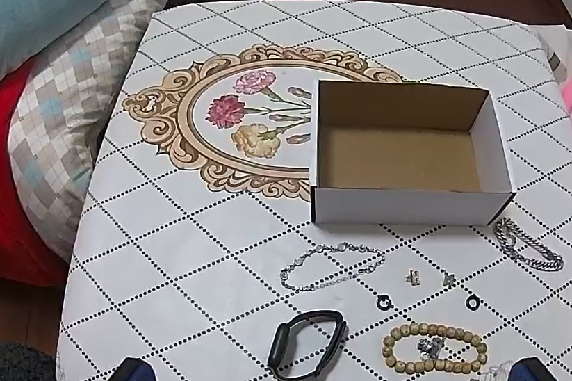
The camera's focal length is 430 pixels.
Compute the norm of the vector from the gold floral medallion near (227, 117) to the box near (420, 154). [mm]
Roughly 216 mm
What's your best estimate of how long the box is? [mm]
Roughly 197 mm
